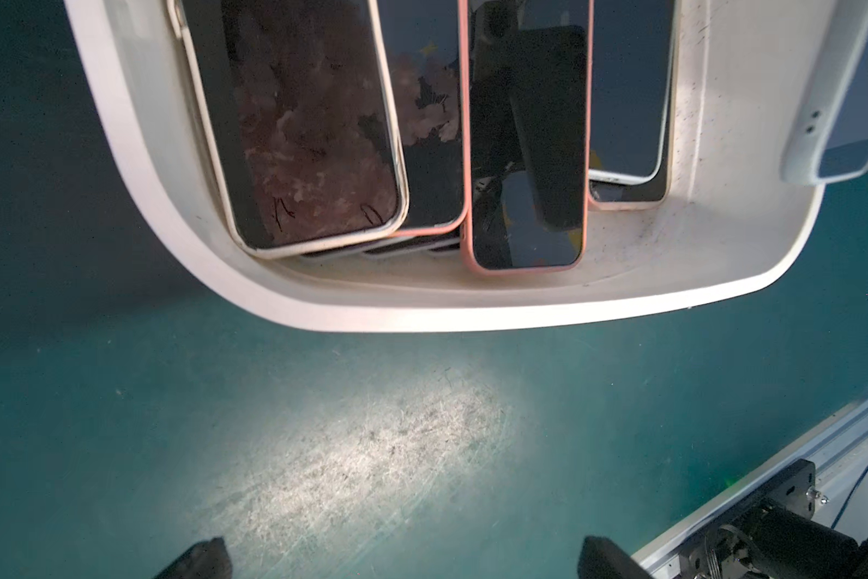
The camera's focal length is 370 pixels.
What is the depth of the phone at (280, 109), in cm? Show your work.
Actual span ~ 7.5 cm
Edges: (202, 123), (392, 91)
Apparent span = sqrt((392 - 202)**2 + (123 - 91)**2) = 193 px
Depth = focal length * actual span / apparent span = 370 * 7.5 / 193 = 14.4 cm
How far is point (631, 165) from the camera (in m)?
0.23
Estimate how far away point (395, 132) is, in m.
0.15
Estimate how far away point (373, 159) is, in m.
0.15
